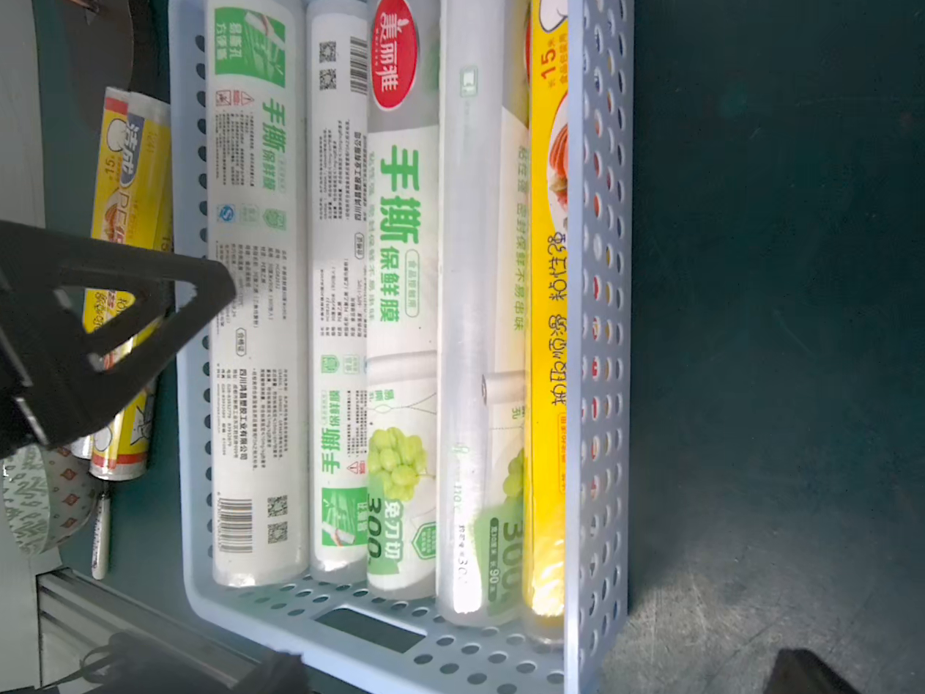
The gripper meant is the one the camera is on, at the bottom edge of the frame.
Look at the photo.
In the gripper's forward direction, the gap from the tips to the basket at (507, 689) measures 6.7 centimetres.
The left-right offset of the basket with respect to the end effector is 0.7 centimetres to the left.
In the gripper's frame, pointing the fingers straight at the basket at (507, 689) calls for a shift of 0.7 centimetres to the left and 9.4 centimetres down.
